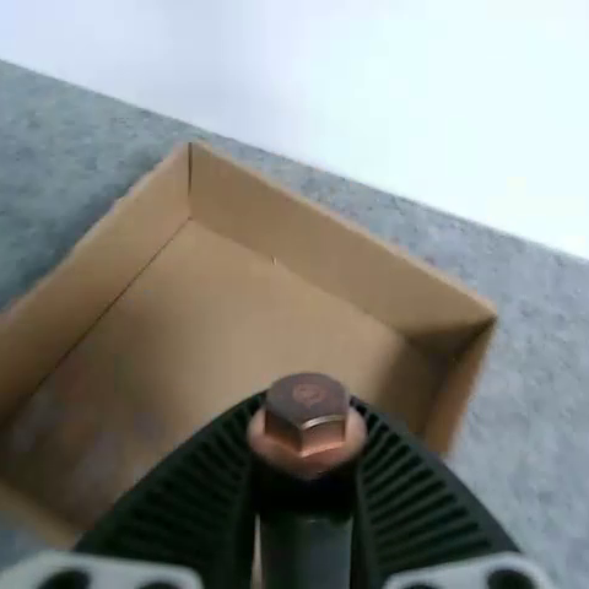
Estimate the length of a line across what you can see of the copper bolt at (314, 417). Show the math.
Physical span ~ 1.7 cm
Endpoints: (286, 469), (335, 382)
Span in pixels = sqrt((335 - 286)**2 + (469 - 382)**2) = 100 px
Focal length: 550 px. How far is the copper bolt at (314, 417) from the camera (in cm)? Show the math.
Depth = focal length * physical span / span in pixels = 550 * 1.7 / 100 = 9.3 cm
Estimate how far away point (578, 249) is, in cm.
31.9
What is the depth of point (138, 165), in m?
0.29
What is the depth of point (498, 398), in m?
0.27
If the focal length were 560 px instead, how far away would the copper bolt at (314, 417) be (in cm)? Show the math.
Depth = focal length * physical span / span in pixels = 560 * 1.7 / 100 = 9.5 cm
